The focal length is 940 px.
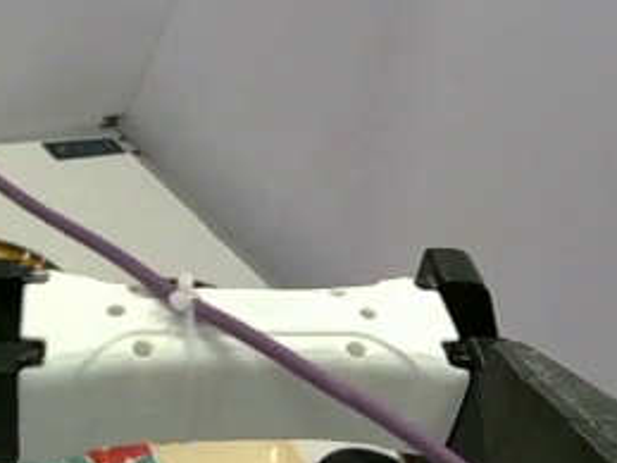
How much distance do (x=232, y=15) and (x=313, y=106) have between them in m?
0.15

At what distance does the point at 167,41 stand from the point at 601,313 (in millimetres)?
599

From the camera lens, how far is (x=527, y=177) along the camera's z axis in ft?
2.97

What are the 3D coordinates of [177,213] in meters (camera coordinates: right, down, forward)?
(-0.149, -0.020, 1.056)

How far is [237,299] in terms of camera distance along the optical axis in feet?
1.26

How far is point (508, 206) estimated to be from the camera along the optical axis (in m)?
0.92

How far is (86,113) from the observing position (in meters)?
1.14

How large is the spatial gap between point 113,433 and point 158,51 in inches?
33.62

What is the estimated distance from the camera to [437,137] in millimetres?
952

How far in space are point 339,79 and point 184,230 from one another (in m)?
0.23

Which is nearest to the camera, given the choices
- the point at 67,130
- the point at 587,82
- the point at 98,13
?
the point at 587,82

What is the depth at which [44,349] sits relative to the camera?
336 mm

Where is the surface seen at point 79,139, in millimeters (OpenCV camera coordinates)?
(-269, -108, 1088)

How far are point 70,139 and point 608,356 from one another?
63.3 centimetres

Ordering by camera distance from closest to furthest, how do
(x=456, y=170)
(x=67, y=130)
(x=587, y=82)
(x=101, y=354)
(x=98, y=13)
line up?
1. (x=101, y=354)
2. (x=587, y=82)
3. (x=456, y=170)
4. (x=98, y=13)
5. (x=67, y=130)

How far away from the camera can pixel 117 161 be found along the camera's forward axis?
3.578 ft

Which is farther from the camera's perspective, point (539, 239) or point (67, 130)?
point (67, 130)

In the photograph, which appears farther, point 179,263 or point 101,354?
point 179,263

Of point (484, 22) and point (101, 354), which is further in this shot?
point (484, 22)

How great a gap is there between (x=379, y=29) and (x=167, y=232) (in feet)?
1.01

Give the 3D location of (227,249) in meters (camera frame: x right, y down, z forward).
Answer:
(-0.091, 0.020, 1.043)

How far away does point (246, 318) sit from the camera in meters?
0.37

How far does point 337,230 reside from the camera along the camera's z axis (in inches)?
40.79
